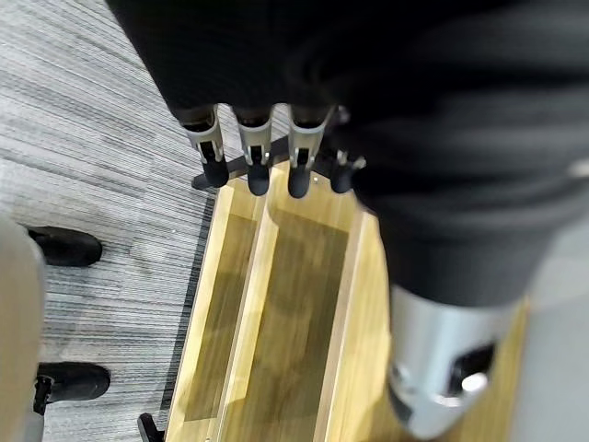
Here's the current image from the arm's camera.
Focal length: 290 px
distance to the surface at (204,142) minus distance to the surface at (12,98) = -326 mm
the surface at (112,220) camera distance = 554 mm
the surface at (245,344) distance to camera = 417 mm
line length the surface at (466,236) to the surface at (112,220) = 643 mm
